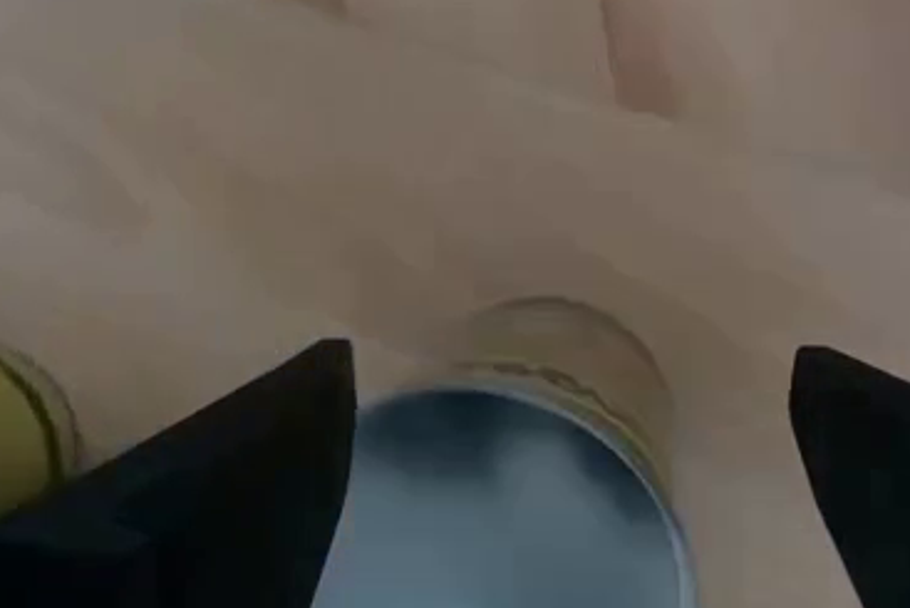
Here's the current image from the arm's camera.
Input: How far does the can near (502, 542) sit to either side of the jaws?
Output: Estimate: 1.2 cm left.
